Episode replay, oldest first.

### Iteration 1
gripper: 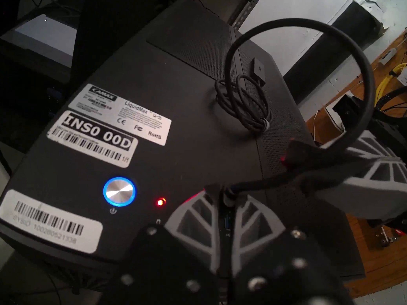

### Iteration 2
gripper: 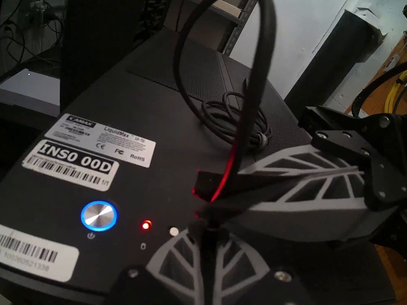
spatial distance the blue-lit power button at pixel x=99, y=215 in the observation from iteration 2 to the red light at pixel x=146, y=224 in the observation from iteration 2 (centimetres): 2.5
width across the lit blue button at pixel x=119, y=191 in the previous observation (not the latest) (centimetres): 1.8
